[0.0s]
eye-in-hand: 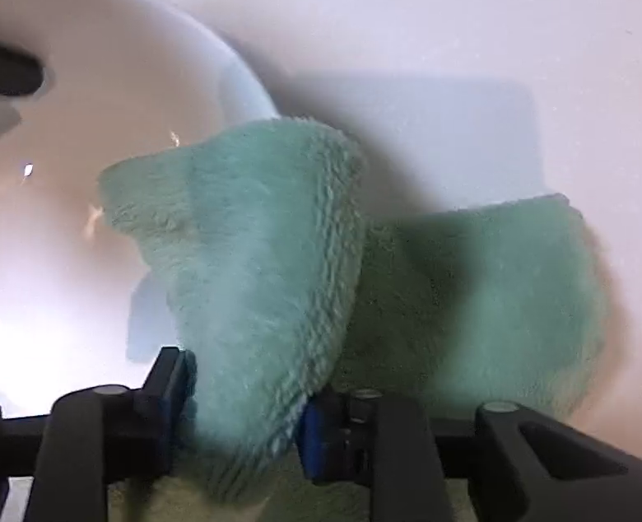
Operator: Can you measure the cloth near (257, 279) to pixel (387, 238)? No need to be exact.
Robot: 84 mm
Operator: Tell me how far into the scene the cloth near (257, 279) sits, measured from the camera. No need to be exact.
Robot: 115 mm
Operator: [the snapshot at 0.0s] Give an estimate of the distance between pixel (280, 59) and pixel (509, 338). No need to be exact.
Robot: 127 mm
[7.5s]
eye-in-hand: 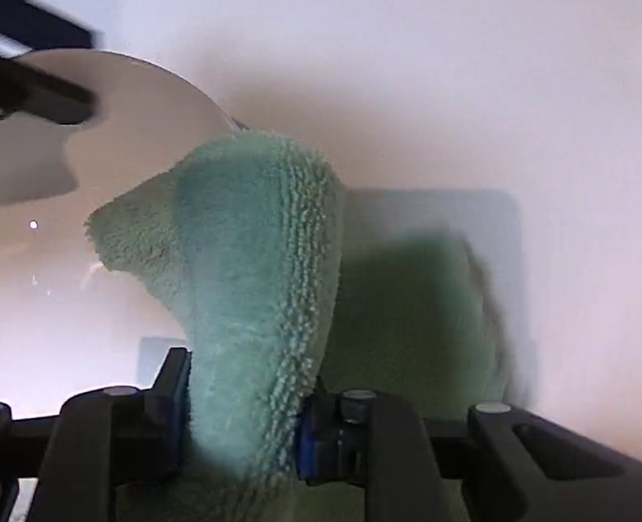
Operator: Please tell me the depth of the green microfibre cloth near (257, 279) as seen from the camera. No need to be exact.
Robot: 110 mm
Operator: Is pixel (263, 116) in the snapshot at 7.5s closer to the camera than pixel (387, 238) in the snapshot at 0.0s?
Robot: no
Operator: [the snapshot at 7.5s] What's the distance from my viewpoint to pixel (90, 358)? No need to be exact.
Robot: 184 mm
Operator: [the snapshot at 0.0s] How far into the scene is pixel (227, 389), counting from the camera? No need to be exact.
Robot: 108 mm
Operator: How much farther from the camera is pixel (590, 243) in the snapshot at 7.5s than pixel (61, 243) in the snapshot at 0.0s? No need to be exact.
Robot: 50 mm
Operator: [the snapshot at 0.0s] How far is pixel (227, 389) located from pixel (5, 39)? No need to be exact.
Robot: 123 mm
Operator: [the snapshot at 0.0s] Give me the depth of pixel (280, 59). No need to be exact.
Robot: 217 mm
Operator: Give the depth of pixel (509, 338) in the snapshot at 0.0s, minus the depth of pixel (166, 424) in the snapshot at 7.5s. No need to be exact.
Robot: 85 mm
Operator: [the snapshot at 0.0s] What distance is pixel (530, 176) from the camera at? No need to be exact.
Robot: 206 mm
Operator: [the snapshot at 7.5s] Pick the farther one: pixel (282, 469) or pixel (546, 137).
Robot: pixel (546, 137)
